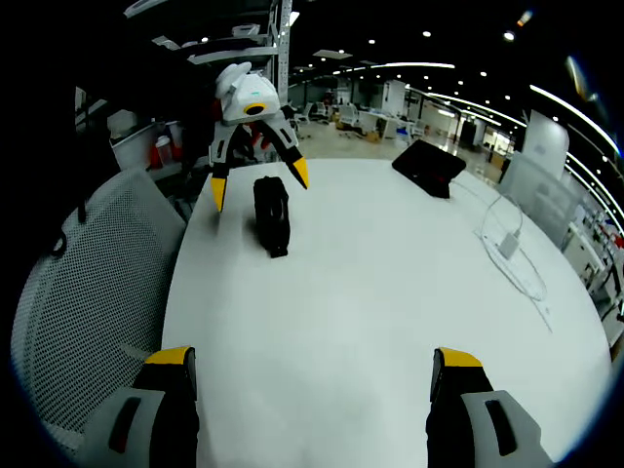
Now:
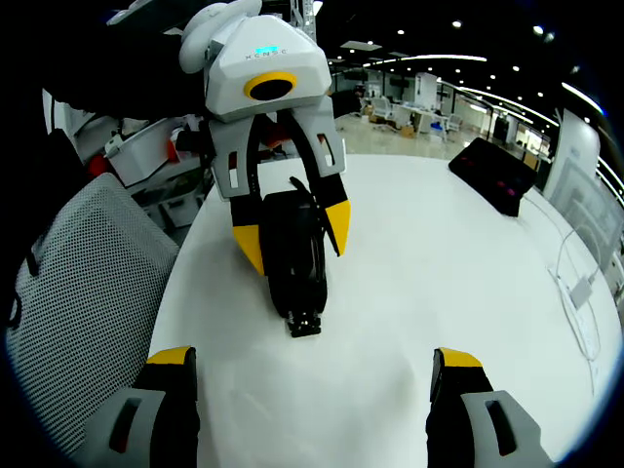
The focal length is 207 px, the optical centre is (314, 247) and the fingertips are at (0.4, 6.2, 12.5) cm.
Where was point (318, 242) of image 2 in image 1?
[284, 203]
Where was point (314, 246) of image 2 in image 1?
[282, 203]
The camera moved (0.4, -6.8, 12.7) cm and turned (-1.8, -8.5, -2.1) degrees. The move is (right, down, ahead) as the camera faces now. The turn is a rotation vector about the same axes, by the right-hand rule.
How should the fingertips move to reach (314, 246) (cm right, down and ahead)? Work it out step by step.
In image 1: (282, 203)
Lens distortion: small
Corrected for the turn = (282, 203) rotated by (1.8, 8.5, 2.1) degrees = (315, 196)
Disparity in y = 196 − 246 = -50 px
Pixels from centre = 196 − 247 = -51 px
Depth = (focal length × move down − pixels from centre × move ahead) ÷ disparity = (207 × (-6.8) − (-51) × 12.7) ÷ (-50) = (-1407.6 − (-647.7)) ÷ (-50) = -759.9 ÷ (-50) = 15.2 cm
Right of the camera = (x − centre x) × depth ÷ focal length = (314 − 314) × 15.2 ÷ 207 = 0.0 cm
Down from the camera = (y − centre y) × depth ÷ focal length = (246 − 247) × 15.2 ÷ 207 = -0.1 cm
Offset = (right, down, depth) − fingertips = (0.0, -0.1, 15.2) − (0.4, 6.2, 12.5) = (-0.4, -6.3, 2.7) cm
Would closing now pinch that exact spot? no
